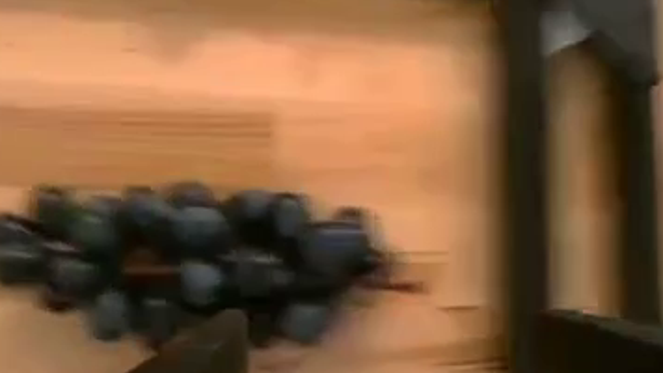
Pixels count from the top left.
Prompt: In standard image coordinates, where y grows downward, which of the black frame rail at (x=526, y=172) or the grapes at (x=183, y=267) has the larger y value?
A) the grapes
B) the black frame rail
Response: A) the grapes

Prompt: Which half of the picture would contain the black frame rail at (x=526, y=172), right or left, after a flip that keeps the left and right edges where they are?
A) left
B) right
Response: B) right

Prompt: Suppose the robot picks up the grapes at (x=183, y=267), then the black frame rail at (x=526, y=172). Which way does its hand move between the picks, right or left?
A) right
B) left
Response: A) right

